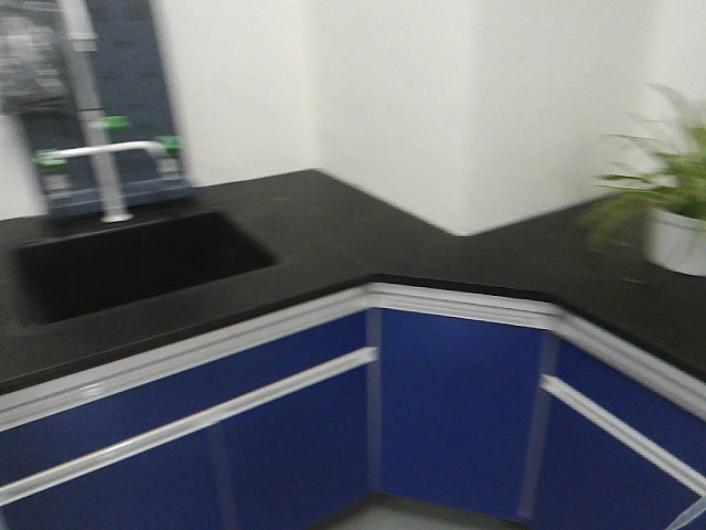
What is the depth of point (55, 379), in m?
0.906
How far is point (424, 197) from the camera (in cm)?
131.1
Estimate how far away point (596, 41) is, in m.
1.485
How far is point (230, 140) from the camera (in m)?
1.701
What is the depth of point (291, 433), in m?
1.294
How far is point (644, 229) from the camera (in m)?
1.140
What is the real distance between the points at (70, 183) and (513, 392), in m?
1.204
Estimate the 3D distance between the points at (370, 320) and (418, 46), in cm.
62.3
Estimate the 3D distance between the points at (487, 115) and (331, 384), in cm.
75.2
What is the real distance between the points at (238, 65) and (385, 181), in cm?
62.1
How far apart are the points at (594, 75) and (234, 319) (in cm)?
119.7
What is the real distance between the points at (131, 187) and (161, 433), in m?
0.734
